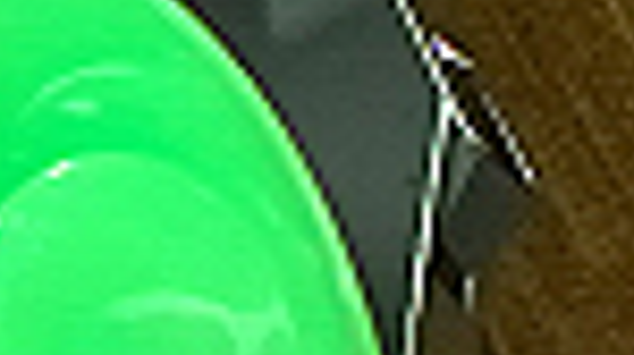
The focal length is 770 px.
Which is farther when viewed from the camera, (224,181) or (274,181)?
(224,181)

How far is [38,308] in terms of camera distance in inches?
6.90

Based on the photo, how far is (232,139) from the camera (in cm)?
14.3

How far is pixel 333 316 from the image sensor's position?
0.13 meters

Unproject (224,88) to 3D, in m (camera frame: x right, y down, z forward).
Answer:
(-0.016, -0.016, 0.132)

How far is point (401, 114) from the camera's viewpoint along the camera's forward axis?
1.723 ft

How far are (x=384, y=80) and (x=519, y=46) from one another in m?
0.30

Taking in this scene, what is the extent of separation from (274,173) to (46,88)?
0.214ft

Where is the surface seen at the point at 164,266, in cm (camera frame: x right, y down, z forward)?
(-3.4, 2.0, 16.7)

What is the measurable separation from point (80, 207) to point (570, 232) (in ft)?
2.22

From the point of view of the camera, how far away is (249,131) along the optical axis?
0.13m

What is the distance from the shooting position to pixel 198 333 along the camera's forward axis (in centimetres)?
16.4

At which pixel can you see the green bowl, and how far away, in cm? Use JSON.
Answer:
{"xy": [4, 257], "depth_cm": 18.0}

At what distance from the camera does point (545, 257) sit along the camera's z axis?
0.79 metres

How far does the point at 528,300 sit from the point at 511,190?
0.913 ft

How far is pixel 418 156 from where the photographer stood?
1.712 feet

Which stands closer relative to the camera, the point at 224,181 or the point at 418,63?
the point at 224,181

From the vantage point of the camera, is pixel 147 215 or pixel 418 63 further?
pixel 418 63
